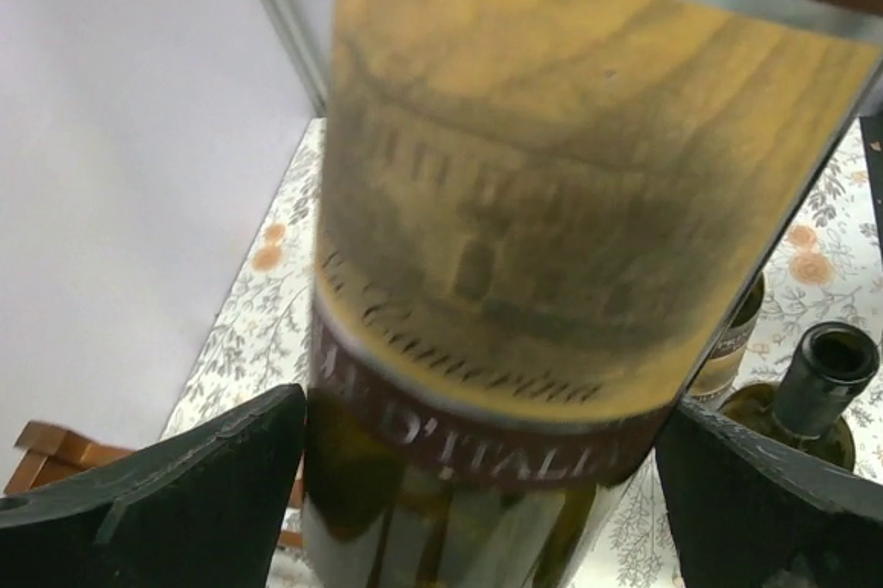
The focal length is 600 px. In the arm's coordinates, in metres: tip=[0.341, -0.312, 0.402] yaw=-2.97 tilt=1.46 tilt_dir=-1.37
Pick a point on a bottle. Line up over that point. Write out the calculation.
Bottle: pixel (796, 411)
Going straight down, the gripper lands at: (474, 403)
Error right in the image ~ 0.117 m
Error up in the image ~ 0.049 m
Image right, in the arm's axes = (cos(yaw), sin(yaw)) = (cos(-2.97), sin(-2.97)) = (-0.985, -0.171)
Image up, in the arm's axes = (-sin(yaw), cos(yaw)) = (0.171, -0.985)
Move = error right * image right + error up * image up = 0.117 * (-0.985, -0.171) + 0.049 * (0.171, -0.985) = (-0.107, -0.068) m
Target = tip + move = (0.341, -0.312) + (-0.107, -0.068) = (0.234, -0.380) m
Length of the move = sqrt((-0.107)**2 + (-0.068)**2) = 0.127 m
Lined up before moving (within 0.02 m)? 0.127 >= 0.02, so no
